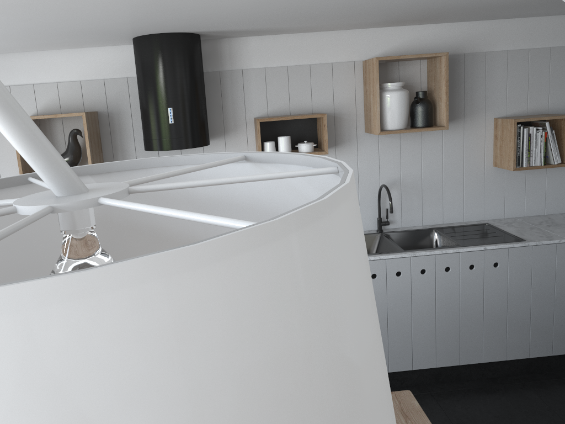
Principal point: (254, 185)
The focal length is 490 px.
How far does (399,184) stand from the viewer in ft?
11.4

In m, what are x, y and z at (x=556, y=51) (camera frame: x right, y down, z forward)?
(2.09, -0.93, 3.38)

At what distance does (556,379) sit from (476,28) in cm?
234

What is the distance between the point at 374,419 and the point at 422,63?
3.39 metres

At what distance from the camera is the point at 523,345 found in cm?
311

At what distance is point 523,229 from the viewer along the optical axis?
3.27 meters

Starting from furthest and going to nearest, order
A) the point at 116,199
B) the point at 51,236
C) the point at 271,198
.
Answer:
the point at 51,236 > the point at 271,198 > the point at 116,199

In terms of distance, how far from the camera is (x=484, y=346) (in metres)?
3.09

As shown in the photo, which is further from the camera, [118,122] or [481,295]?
[118,122]

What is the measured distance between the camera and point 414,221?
3522 mm

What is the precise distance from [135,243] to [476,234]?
124 inches

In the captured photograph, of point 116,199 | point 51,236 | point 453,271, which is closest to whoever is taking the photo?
point 116,199

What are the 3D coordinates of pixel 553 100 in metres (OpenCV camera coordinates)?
(2.10, -0.60, 3.43)

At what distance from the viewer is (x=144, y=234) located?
0.57 metres

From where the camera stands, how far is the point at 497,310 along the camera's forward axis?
10.0ft

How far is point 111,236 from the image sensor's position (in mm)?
560

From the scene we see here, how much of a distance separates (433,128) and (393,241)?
82 cm

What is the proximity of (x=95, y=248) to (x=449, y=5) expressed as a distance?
2715mm

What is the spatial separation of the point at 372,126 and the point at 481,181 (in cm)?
98

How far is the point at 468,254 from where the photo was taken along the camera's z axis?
298 centimetres

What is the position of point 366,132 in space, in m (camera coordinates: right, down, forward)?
(0.77, -0.37, 3.35)

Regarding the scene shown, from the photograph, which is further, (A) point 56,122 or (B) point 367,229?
(B) point 367,229

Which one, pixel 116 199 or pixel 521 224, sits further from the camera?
pixel 521 224
